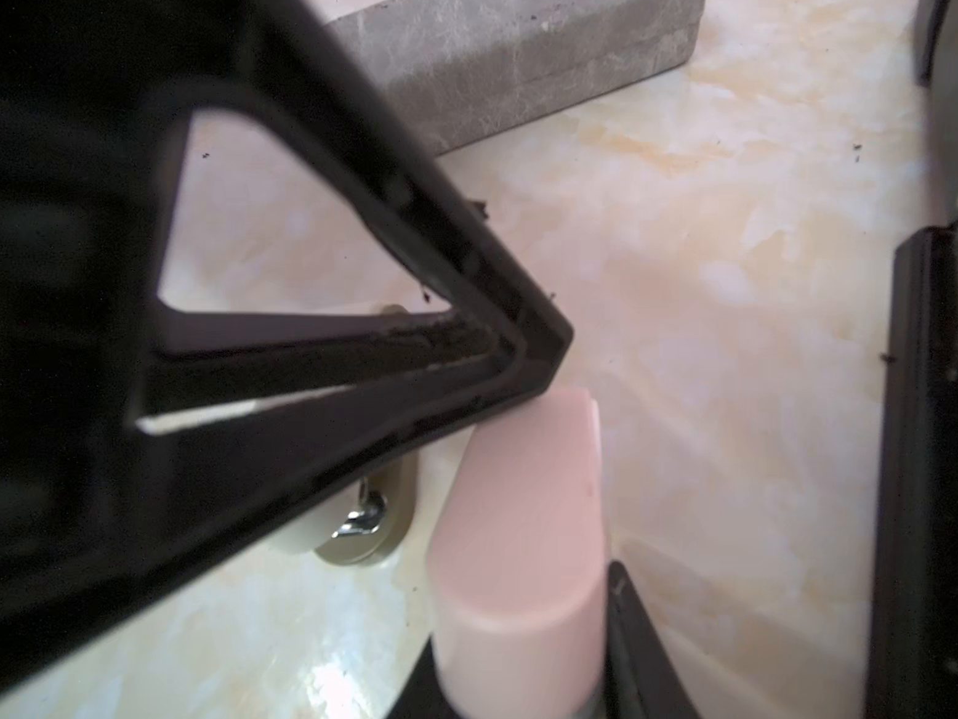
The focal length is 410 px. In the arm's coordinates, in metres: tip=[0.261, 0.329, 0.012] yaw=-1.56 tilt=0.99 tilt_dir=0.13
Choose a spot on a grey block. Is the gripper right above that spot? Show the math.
Grey block: at (477, 56)
Spot straight below the gripper: (539, 591)
Error right in the image ≈ -0.017 m
Error up in the image ≈ 0.167 m
Image right, in the arm's axes = (cos(yaw), sin(yaw)) = (cos(-1.56), sin(-1.56)) = (0.011, -1.000)
Image up, in the arm's axes = (-sin(yaw), cos(yaw)) = (1.000, 0.011)
Move = error right × image right + error up × image up = -0.017 × (0.011, -1.000) + 0.167 × (1.000, 0.011) = (0.167, 0.019) m
Goal = tip + move = (0.261, 0.329) + (0.167, 0.019) = (0.428, 0.348) m
Distance to move = √(0.167² + 0.019²) = 0.168 m
Lined up (within 0.02 m)? 0.168 ≥ 0.02, so no
